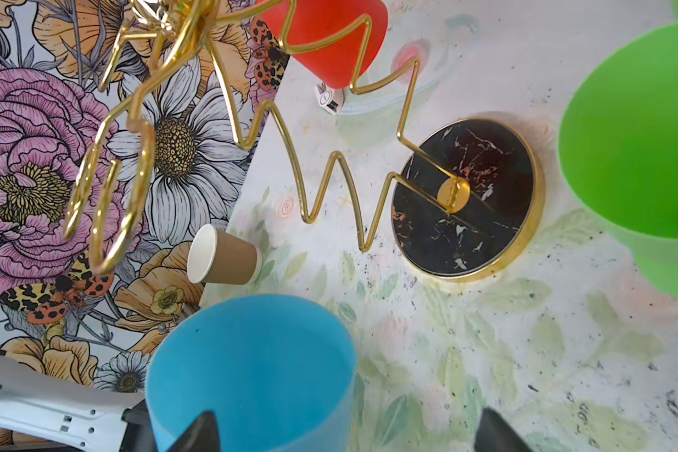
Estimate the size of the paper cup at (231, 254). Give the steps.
Real span ~ 11.0 cm
Opposite edges: (189, 252), (261, 256)
Apparent span = sqrt((261 - 189)**2 + (256 - 252)**2) = 72 px
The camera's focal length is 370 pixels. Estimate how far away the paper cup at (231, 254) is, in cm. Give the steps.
Distance = focal length * real span / apparent span = 370 * 11.0 / 72 = 56.5 cm
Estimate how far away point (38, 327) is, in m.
0.630
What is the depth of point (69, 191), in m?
0.617
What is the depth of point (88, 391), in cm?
44.0
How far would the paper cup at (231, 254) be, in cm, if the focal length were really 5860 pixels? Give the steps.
Distance = focal length * real span / apparent span = 5860 * 11.0 / 72 = 895.3 cm
